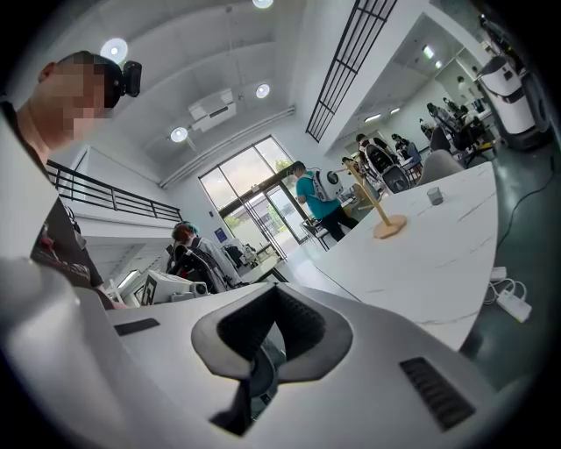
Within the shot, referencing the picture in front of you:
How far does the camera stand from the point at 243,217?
4584mm

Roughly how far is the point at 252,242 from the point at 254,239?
129 mm

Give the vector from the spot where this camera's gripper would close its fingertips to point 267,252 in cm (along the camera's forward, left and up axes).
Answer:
(439.1, 36.7, -102.1)

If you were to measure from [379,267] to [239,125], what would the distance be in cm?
548.2

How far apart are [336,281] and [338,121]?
15.811ft

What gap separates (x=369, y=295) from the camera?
11.29 inches

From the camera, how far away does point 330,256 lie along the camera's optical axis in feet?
2.189

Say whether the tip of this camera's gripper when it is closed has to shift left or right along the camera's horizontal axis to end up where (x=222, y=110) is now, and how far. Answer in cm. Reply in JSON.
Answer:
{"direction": "left", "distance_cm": 174.2}

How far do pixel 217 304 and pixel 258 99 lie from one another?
5690 mm

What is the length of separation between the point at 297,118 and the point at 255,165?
9.057 ft

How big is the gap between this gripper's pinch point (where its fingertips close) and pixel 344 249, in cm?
62.2

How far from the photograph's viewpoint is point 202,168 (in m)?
4.461

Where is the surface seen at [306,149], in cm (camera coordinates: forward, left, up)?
(471.6, -107.7, 277.9)

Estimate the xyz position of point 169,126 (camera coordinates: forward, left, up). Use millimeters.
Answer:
(2751, 3236, 2808)

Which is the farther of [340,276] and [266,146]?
[266,146]

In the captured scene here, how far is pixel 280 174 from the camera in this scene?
190.75 inches

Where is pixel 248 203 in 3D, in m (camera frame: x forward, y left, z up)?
(4.668, 1.081, 0.620)

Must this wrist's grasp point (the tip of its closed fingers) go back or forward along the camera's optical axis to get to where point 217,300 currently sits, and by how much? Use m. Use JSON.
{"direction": "back", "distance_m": 0.034}

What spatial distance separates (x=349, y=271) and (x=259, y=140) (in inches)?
218.02

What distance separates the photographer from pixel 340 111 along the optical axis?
10.192 ft

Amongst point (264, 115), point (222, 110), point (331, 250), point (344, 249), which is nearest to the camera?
point (344, 249)

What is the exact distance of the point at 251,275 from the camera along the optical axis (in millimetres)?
1568

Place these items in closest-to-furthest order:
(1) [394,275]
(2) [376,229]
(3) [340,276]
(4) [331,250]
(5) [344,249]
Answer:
(1) [394,275] < (3) [340,276] < (2) [376,229] < (5) [344,249] < (4) [331,250]

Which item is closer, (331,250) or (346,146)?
(331,250)

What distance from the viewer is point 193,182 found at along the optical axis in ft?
14.295

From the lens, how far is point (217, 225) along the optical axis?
4.291 m

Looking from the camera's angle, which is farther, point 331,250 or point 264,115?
point 264,115
